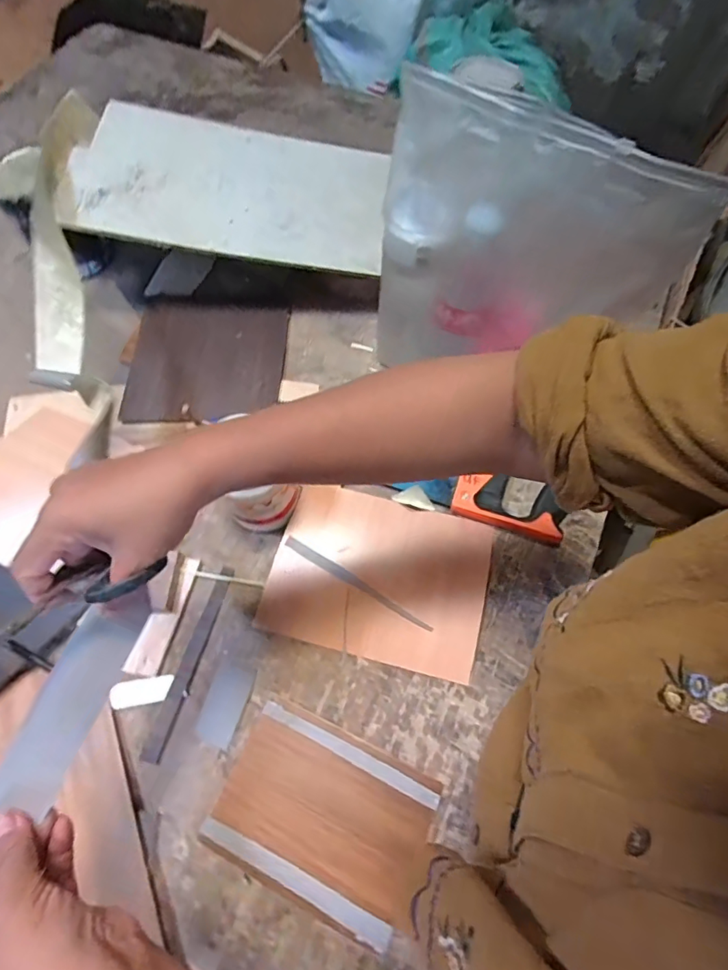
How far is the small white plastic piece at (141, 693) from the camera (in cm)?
48.2
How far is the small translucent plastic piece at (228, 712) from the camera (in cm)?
47.9
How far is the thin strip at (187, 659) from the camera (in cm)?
49.5
